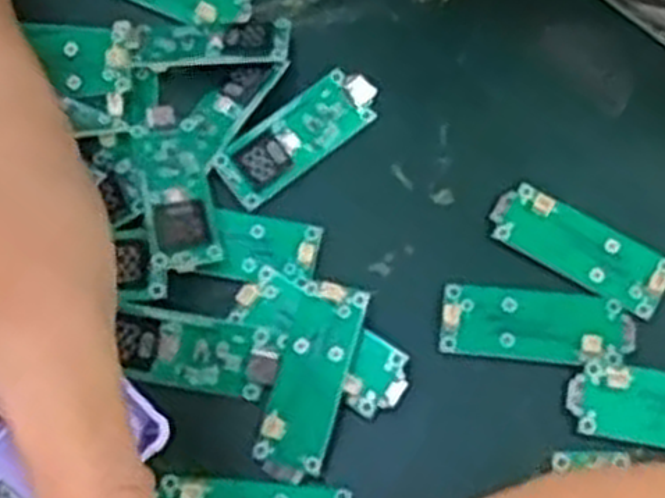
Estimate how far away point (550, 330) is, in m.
0.30
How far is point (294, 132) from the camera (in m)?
0.33
